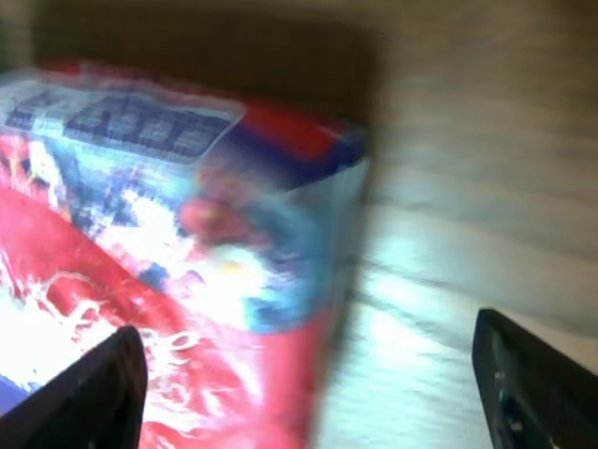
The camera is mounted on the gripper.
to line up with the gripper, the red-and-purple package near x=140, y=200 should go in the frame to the right.
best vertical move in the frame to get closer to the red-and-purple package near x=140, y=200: up
